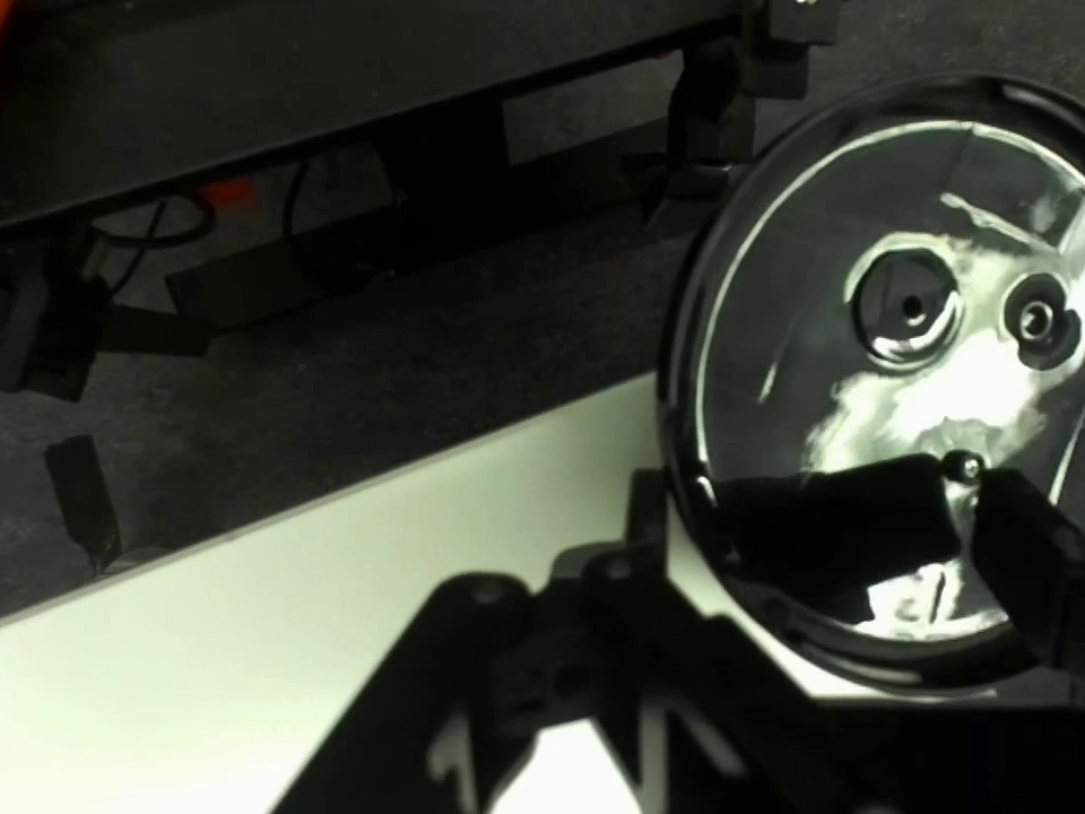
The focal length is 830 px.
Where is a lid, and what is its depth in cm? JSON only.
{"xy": [936, 314], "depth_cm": 16.3}
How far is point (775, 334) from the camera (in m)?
0.155
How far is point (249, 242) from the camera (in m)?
0.832
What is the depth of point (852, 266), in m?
0.158
